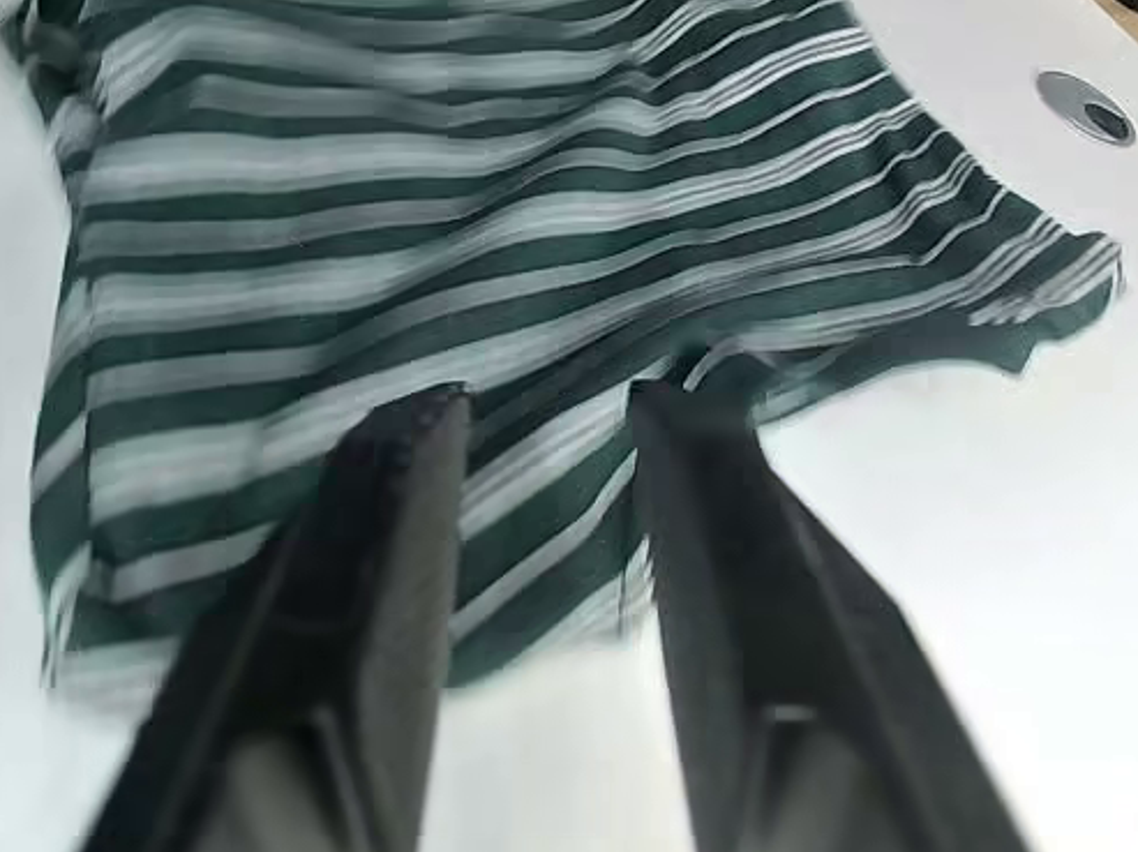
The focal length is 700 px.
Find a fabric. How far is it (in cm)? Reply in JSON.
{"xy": [559, 183], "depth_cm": 23.5}
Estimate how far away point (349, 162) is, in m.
0.226
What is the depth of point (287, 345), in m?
0.190
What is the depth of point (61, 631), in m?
0.146
